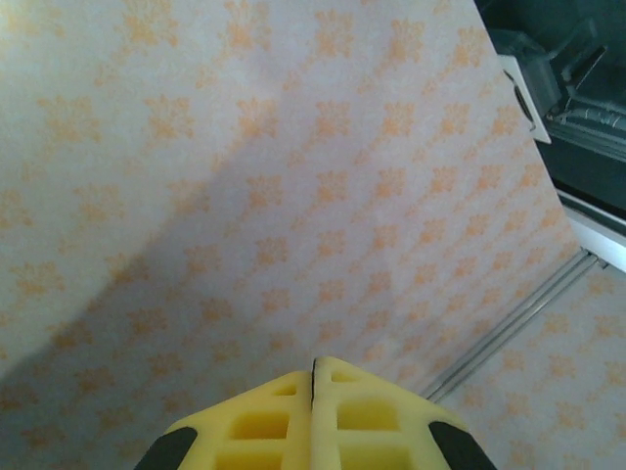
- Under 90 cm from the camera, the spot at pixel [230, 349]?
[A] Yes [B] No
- A
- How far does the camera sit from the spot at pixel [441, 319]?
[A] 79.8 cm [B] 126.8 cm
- A
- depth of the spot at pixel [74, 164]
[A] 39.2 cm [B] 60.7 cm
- A
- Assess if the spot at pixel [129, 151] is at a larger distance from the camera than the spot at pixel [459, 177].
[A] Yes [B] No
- B
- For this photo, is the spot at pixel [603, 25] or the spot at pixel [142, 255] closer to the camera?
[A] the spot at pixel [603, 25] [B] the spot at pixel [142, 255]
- B
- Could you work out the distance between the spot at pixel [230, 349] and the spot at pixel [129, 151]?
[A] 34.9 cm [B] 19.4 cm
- A
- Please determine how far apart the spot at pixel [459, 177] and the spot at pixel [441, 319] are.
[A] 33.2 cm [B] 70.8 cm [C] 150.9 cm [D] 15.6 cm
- A
